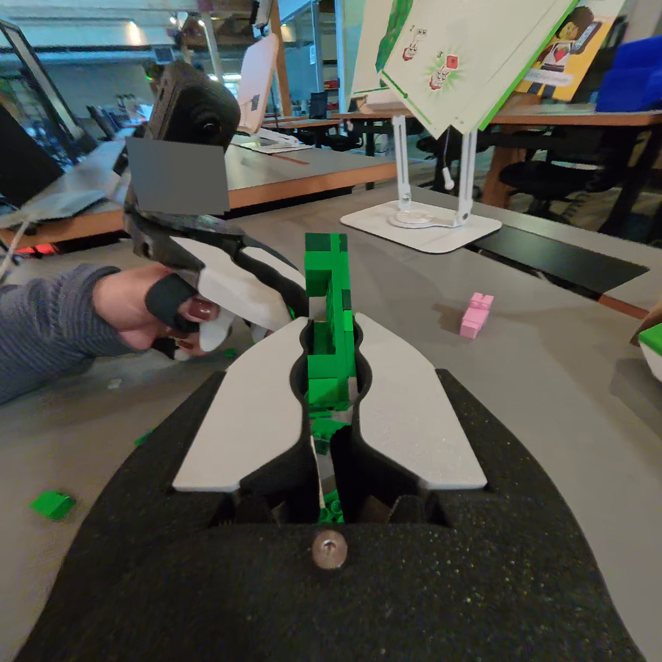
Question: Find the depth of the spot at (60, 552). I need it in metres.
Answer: Maybe 0.151 m.

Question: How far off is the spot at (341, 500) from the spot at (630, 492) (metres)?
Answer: I'd say 0.153 m.

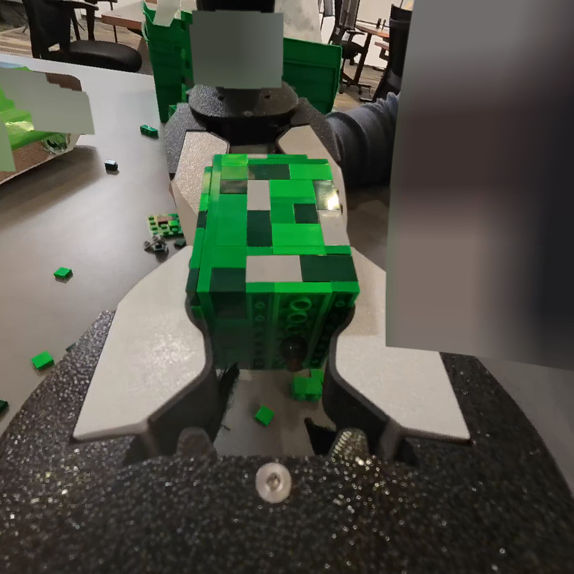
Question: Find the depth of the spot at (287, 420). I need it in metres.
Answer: Maybe 0.171 m.

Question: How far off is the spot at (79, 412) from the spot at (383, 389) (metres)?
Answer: I'd say 0.065 m.

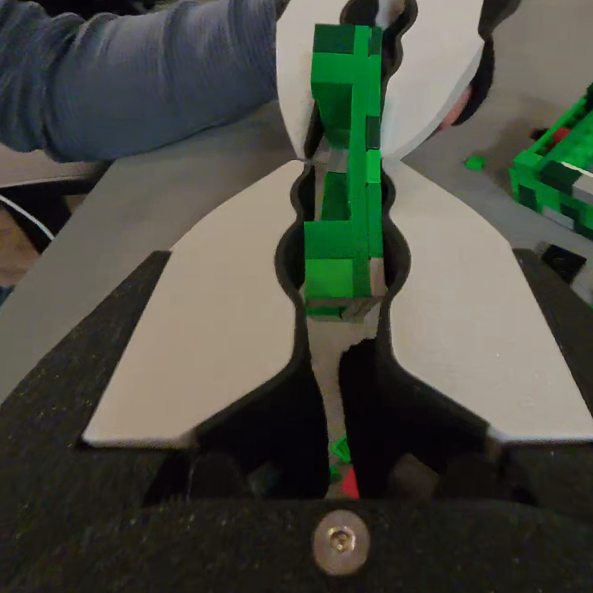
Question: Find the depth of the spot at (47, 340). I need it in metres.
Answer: Maybe 0.260 m.

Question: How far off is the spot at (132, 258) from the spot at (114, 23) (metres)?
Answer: I'd say 0.172 m.

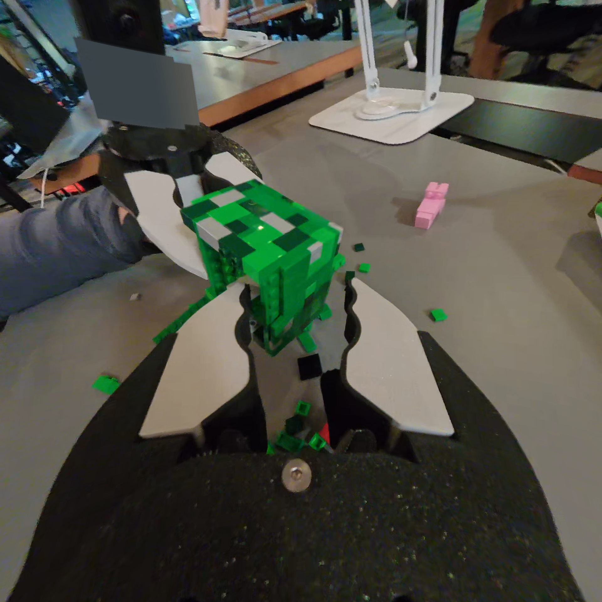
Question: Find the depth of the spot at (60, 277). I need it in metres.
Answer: Maybe 0.290 m.

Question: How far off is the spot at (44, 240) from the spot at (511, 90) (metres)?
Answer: I'd say 0.632 m.

